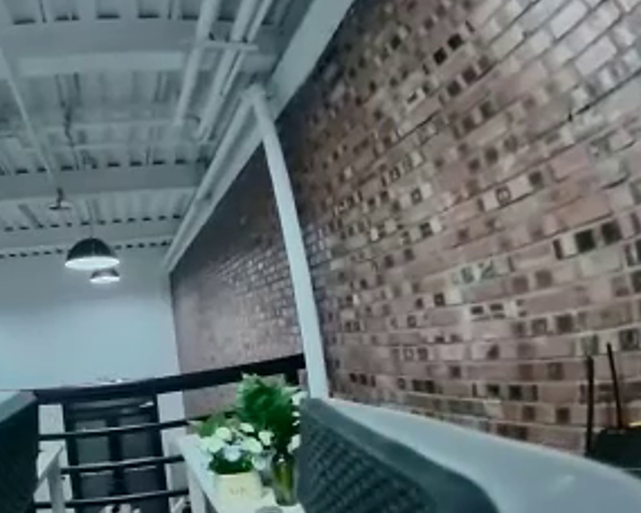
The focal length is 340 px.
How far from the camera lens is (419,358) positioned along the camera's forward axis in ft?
4.374

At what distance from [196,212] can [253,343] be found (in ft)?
5.575

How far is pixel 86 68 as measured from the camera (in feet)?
4.520

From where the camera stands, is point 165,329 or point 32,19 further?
point 165,329

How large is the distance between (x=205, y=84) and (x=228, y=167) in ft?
2.738

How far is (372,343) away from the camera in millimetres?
1555

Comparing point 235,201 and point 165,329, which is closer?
point 235,201

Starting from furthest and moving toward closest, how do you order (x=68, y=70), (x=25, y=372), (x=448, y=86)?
(x=25, y=372) > (x=68, y=70) > (x=448, y=86)

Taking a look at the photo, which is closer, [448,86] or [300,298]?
[448,86]

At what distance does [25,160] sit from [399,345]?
3.282m

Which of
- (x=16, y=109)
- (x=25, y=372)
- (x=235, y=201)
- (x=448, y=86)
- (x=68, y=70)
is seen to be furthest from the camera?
(x=25, y=372)

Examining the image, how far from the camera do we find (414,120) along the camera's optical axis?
4.038 ft

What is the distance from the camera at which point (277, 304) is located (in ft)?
7.555

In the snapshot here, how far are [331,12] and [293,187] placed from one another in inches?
37.34

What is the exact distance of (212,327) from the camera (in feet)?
12.124

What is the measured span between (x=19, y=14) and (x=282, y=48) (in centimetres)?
158.2

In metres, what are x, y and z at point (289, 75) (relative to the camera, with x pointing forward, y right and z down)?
(1.842, -0.119, -1.024)

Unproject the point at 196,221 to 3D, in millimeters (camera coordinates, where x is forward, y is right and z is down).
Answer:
(3789, -1403, -403)

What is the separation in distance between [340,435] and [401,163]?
1332 mm

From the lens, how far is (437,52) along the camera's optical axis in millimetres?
1092

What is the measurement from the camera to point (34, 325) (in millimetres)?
3438

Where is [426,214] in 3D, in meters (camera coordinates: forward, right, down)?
(1.260, 0.369, -0.138)

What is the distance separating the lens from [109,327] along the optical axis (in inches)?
159.69
